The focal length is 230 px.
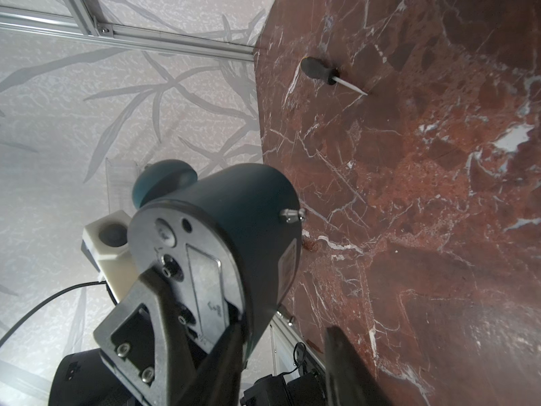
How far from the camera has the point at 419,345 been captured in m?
0.240

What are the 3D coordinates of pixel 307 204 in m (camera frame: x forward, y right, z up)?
(0.440, 0.074, -0.002)

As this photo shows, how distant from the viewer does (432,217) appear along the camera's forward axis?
0.214 meters

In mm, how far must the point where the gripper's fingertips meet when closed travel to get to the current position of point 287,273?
25

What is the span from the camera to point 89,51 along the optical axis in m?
0.584

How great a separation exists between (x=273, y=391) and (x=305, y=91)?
1.642 feet

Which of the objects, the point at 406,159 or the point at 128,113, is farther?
the point at 128,113

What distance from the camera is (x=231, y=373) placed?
0.072m

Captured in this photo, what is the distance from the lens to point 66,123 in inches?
22.54

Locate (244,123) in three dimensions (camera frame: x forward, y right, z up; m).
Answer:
(0.720, -0.078, 0.232)

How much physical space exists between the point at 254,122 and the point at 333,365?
717mm

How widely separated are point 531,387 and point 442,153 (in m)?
0.177

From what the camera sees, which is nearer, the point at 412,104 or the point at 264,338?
the point at 412,104

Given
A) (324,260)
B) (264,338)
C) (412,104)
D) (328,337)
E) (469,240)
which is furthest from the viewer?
(264,338)

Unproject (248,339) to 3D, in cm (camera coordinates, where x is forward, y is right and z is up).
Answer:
(9.4, -0.9, -5.2)

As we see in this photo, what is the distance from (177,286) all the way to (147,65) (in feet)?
2.308

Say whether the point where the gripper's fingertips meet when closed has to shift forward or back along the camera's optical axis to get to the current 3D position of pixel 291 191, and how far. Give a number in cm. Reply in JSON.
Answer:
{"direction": "forward", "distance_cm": 1.8}

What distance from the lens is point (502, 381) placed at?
0.565 ft

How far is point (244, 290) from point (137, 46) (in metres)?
0.746

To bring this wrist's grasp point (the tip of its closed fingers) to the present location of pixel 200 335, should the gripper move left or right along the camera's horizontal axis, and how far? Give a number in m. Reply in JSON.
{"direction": "left", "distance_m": 0.040}

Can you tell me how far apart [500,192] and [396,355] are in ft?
0.697

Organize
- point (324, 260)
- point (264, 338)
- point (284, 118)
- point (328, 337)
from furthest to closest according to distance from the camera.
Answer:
point (264, 338)
point (284, 118)
point (324, 260)
point (328, 337)

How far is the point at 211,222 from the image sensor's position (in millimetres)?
79

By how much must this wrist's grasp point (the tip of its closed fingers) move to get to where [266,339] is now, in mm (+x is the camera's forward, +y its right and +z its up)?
(633, -15, -356)

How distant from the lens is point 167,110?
0.647 m

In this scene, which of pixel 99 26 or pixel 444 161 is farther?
pixel 99 26

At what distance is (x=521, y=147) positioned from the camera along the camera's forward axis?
0.151 metres
